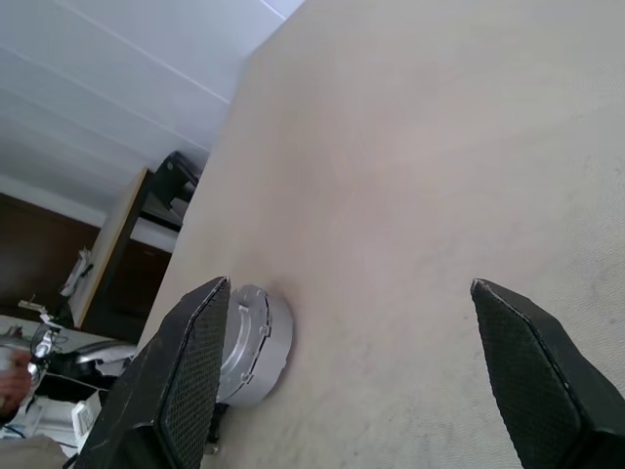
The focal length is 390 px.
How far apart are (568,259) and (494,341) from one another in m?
0.093

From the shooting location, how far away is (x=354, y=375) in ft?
0.748

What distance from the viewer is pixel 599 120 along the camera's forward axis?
173 millimetres

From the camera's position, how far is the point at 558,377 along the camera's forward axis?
0.068m

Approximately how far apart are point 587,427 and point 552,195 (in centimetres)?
14.3

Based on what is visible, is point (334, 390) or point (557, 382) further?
point (334, 390)

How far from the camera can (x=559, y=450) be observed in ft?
0.219

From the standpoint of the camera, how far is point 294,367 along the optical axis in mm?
273

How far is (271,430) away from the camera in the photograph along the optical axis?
26.5 centimetres

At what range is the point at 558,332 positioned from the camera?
76 mm

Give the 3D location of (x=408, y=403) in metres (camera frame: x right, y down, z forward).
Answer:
(0.050, 0.084, 0.191)

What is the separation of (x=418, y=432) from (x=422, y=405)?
12mm

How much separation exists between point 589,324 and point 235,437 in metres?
0.254

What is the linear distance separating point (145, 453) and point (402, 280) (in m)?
0.185

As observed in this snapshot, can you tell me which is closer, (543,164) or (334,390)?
(543,164)

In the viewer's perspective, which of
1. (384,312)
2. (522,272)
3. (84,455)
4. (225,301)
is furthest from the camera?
(384,312)

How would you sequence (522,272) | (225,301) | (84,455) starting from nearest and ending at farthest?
(84,455), (225,301), (522,272)

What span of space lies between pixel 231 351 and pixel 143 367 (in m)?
0.216

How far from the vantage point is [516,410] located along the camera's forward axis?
0.081 metres

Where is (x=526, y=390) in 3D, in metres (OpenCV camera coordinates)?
(0.044, 0.032, 0.077)

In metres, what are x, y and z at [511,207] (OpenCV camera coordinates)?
(0.101, -0.013, 0.190)

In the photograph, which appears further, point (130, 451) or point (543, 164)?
point (543, 164)

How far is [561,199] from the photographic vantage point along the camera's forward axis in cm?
17.2
